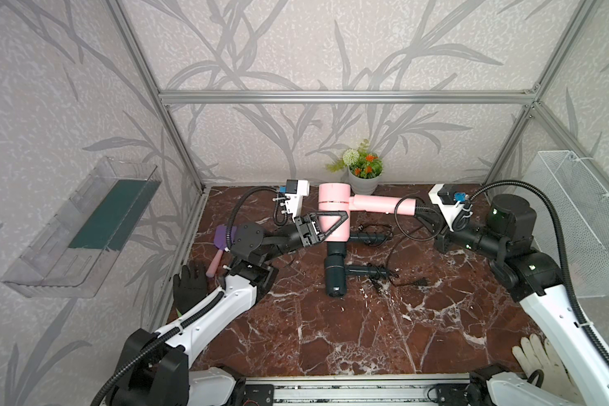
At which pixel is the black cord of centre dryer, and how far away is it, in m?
(361, 226), 1.081 m
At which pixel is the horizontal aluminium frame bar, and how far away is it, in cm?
(511, 95), 98.3 cm
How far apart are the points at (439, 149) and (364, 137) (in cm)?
30.0
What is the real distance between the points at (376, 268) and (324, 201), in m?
0.40
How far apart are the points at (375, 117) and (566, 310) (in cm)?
78.8
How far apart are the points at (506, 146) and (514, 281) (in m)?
0.79
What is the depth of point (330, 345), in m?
0.84
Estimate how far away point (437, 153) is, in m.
1.17
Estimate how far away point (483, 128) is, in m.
1.08
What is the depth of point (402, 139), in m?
1.12
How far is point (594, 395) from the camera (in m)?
0.41
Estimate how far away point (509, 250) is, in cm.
51.3
